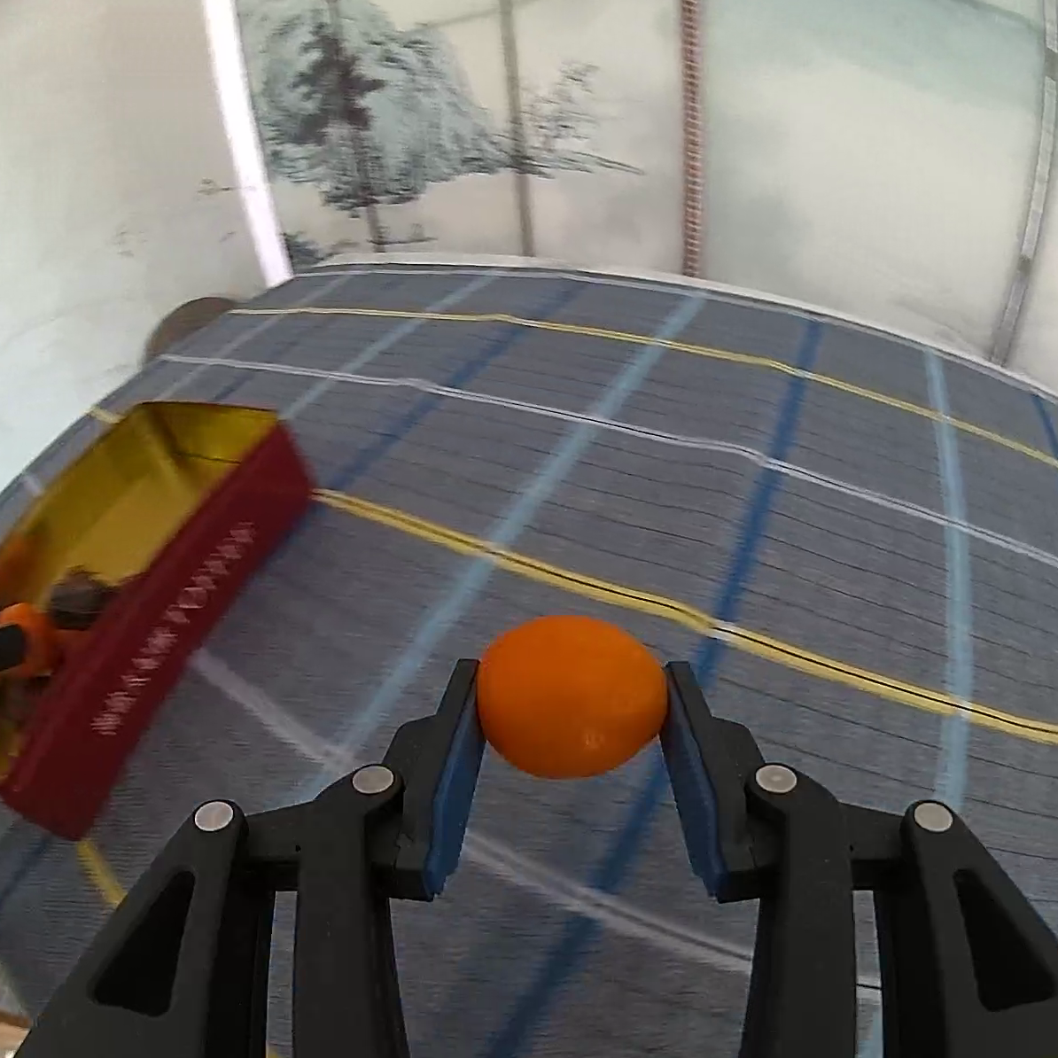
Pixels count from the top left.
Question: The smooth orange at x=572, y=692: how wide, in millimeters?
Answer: 37

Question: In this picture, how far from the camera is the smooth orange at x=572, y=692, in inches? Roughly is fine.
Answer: 4

